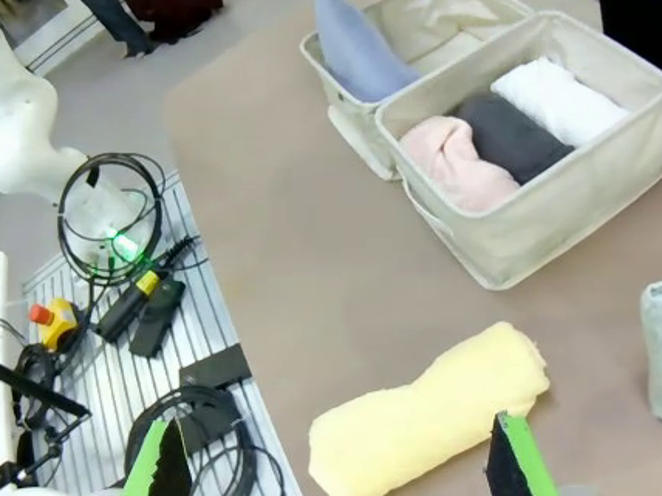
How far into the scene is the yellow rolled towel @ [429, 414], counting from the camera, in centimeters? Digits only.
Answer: 48.8
